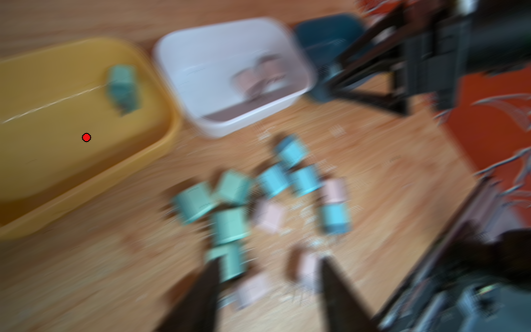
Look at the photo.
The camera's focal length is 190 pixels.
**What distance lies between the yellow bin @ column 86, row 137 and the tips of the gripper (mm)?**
309

